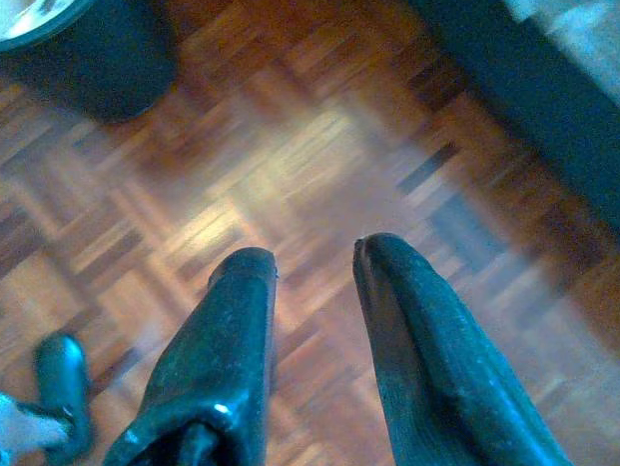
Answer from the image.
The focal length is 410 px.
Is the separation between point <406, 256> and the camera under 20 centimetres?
yes
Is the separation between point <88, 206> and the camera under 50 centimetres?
no
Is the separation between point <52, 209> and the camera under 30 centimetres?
no
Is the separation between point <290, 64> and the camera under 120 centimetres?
yes
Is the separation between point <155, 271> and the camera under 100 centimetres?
yes
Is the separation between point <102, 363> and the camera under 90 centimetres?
yes
